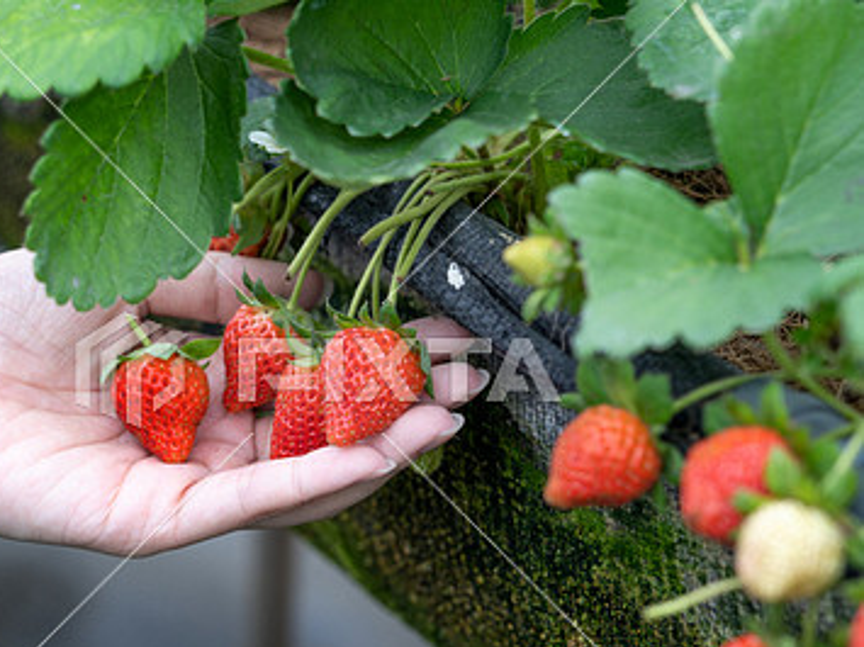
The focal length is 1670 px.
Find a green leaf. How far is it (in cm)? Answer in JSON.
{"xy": [152, 178], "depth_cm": 55.7}
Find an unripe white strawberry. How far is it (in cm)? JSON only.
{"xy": [789, 553], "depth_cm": 40.6}
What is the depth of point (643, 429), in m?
0.455
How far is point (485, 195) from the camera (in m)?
0.584
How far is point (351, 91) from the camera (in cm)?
51.8
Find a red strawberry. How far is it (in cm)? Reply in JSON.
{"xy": [602, 460], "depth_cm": 45.3}
